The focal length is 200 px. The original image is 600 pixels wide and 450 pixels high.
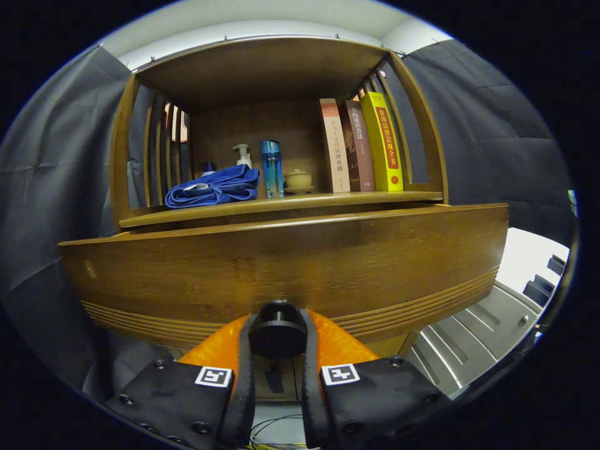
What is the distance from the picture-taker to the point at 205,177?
0.406 m

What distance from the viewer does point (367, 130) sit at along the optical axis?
441mm

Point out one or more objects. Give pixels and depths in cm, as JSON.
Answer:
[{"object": "drawer", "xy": [283, 269], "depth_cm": 14.7}, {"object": "white pump bottle", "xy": [243, 155], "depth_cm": 56.9}, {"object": "blue bottle", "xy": [271, 167], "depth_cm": 55.7}, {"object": "folded blue cloth", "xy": [213, 187], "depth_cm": 35.6}, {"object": "small lidded cup", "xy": [299, 180], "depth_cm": 54.7}]

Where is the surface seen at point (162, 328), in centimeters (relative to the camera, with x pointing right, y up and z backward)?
(-13.0, -11.5, -13.9)

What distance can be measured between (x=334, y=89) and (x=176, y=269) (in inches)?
27.34

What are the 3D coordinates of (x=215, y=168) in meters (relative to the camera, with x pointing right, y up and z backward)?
(-0.269, 0.214, -0.600)

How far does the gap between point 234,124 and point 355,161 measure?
0.423 meters

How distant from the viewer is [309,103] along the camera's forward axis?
590 millimetres

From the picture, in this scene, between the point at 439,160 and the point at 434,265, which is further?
the point at 439,160

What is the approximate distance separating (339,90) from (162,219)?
2.160 feet

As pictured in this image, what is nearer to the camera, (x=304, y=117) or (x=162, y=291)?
(x=162, y=291)

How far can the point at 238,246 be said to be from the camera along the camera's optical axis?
141mm

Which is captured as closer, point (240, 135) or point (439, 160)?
point (439, 160)

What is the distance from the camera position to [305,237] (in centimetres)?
14.5

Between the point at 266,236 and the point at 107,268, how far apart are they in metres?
0.170

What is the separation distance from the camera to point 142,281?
0.449 ft

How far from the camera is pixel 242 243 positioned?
141mm

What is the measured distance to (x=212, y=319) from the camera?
0.481ft
